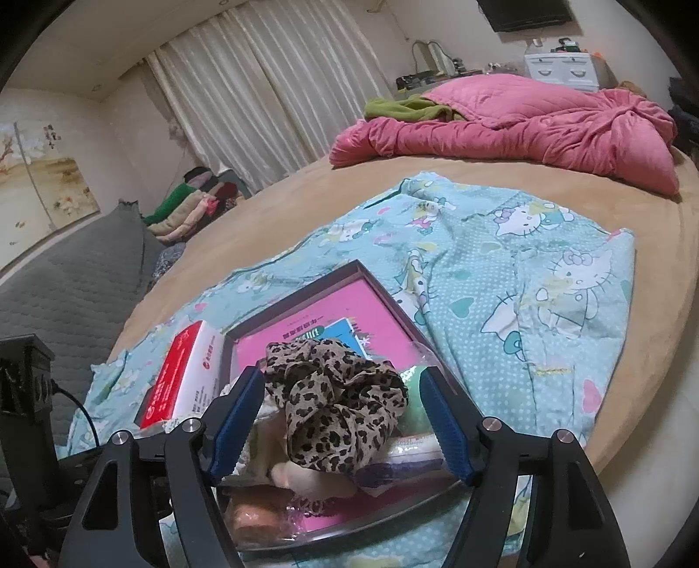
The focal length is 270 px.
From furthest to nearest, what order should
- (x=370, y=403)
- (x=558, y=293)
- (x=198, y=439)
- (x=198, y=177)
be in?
(x=198, y=177) > (x=558, y=293) > (x=370, y=403) > (x=198, y=439)

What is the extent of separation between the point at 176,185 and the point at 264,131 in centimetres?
104.4

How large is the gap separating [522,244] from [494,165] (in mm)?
342

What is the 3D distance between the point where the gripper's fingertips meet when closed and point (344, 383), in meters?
0.025

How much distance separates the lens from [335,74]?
2.130 m

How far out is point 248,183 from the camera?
2.469 meters

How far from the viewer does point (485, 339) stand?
0.218 metres

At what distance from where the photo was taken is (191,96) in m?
1.778

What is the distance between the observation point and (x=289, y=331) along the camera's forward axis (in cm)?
35.3

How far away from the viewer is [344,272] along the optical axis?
0.373m

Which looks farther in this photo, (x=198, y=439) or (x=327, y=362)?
(x=327, y=362)

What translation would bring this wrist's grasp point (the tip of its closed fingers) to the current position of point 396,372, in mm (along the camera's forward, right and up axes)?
(33, 31, -9)

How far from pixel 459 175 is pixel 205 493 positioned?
650mm

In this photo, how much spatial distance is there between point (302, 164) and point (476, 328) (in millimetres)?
2782

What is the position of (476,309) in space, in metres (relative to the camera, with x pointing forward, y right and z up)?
(0.246, 0.131, -0.011)

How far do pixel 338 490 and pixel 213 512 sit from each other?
13.5cm

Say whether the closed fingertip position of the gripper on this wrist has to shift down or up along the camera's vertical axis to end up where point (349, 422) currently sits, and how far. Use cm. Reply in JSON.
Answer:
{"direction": "down", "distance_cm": 2.7}

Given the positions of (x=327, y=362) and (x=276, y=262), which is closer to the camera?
(x=327, y=362)

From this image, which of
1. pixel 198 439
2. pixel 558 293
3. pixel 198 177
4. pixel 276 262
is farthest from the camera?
pixel 198 177

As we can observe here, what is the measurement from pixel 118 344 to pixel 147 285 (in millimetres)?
575

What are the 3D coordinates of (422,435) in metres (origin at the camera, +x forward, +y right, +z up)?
(0.137, 0.045, -0.079)

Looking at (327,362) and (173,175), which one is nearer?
(327,362)

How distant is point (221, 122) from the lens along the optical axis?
2044 millimetres

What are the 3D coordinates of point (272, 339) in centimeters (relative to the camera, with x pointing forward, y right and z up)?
(35.5, -9.7, -5.4)

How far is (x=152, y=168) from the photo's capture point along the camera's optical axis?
1998mm

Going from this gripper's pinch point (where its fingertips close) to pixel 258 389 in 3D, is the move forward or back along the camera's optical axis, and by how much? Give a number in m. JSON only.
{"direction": "back", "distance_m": 0.018}

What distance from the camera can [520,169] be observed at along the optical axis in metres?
0.424
